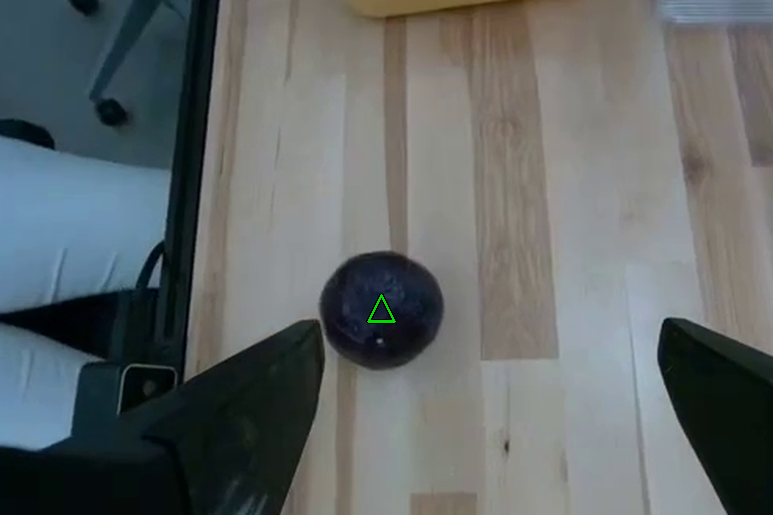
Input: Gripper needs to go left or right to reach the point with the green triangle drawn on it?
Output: left
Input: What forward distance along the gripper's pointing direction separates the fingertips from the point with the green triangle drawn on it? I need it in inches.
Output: ~6 in
